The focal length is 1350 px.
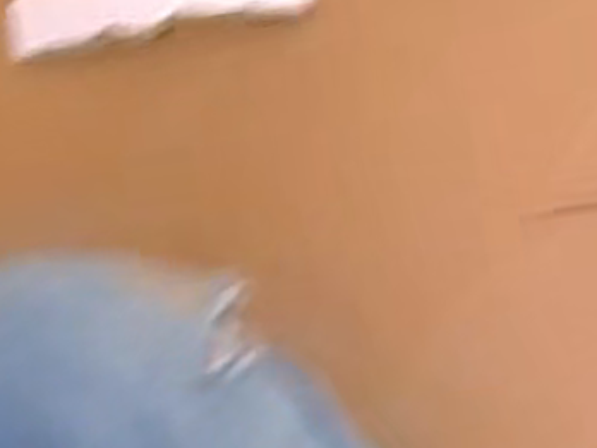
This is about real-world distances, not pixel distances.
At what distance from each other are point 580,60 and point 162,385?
0.325 metres

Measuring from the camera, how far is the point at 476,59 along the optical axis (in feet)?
2.151

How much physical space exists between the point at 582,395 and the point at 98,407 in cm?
30.6

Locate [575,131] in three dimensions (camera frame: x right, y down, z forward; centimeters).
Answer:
(13.4, -4.5, 65.0)

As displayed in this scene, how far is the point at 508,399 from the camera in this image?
0.638m

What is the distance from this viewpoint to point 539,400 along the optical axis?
0.636 m

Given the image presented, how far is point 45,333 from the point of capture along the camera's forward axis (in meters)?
0.402

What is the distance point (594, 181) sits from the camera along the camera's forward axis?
64.7 centimetres

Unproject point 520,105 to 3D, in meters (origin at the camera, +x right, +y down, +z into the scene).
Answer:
(0.108, -0.057, 0.654)

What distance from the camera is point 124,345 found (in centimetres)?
41.2

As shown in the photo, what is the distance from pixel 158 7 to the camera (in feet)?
1.917

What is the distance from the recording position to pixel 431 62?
656 mm

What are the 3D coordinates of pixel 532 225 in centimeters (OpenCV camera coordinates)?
(11.3, 0.1, 64.9)

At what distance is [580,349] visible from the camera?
2.092 ft
